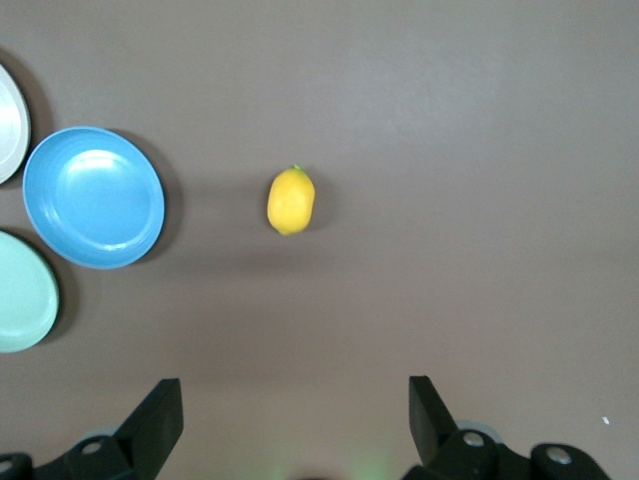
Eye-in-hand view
If the camera were level and pointing due south, would the blue plate at (x=96, y=198) be toward the east or west? East.
Is the claim 'the blue plate at (x=96, y=198) is not on the left side of the photo' correct? No.
